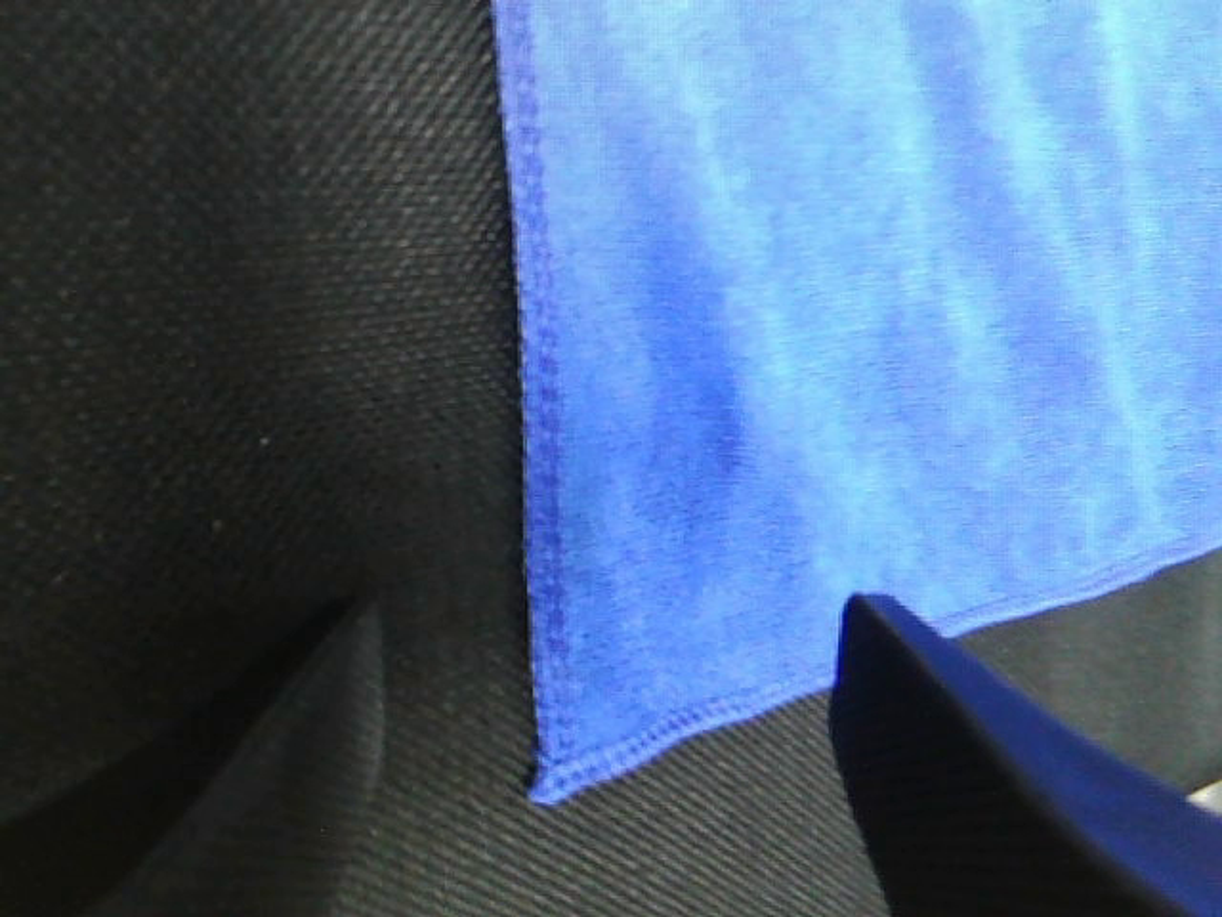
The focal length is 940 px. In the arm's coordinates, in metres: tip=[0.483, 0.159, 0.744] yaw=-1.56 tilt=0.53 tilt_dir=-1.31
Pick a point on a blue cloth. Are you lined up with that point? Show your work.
Blue cloth: pixel (867, 262)
Spot straight below the gripper: (545, 612)
Offset right in the image ≈ 0.065 m
Offset up in the image ≈ 0.048 m
Image right, in the arm's axes = (cos(yaw), sin(yaw)) = (cos(-1.56), sin(-1.56)) = (0.011, -1.000)
Image up, in the arm's axes = (-sin(yaw), cos(yaw)) = (1.000, 0.011)
Move = offset right × image right + offset up × image up = 0.065 × (0.011, -1.000) + 0.048 × (1.000, 0.011) = (0.049, -0.064) m
Target = tip + move = (0.483, 0.159) + (0.049, -0.064) = (0.532, 0.095) m
Distance to move = √(0.049² + (-0.064)²) = 0.081 m
Lined up (within 0.02 m)? 0.081 ≥ 0.02, so no
